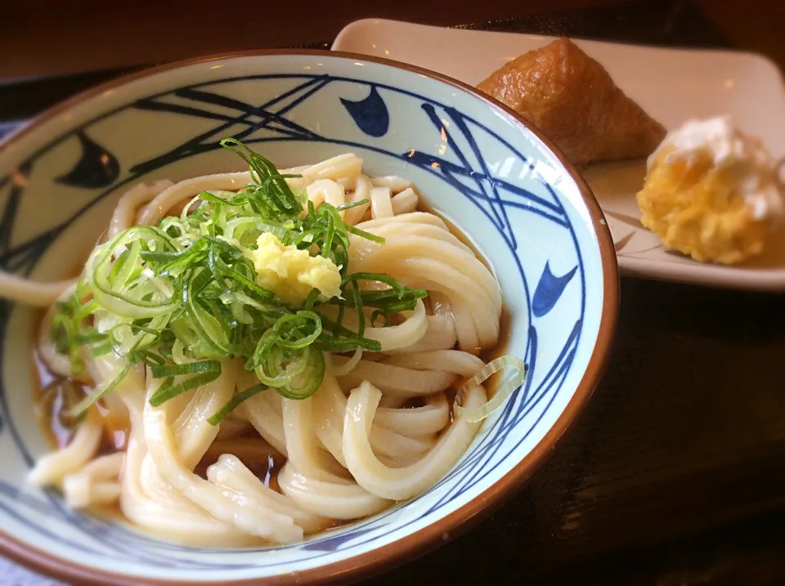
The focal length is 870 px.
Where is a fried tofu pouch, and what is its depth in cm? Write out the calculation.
Location: (574, 105)
Edges: (504, 65), (654, 149)
Size in the image = √((654 − 504)² + (149 − 65)²) = 172 px
Physical size ≈ 6.7 cm
Distance = focal length × physical size / size in the image = 870 × 6.7 / 172 = 33.9 cm
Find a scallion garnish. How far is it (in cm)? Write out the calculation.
Location: (224, 295)
Edges: (54, 324), (423, 292)
Size in the image = √((423 − 54)² + (324 − 292)²) = 370 px
Physical size ≈ 9.5 cm
Distance = focal length × physical size / size in the image = 870 × 9.5 / 370 = 22.3 cm
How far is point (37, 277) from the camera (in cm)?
24.7
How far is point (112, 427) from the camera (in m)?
0.229
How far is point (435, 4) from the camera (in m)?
0.430
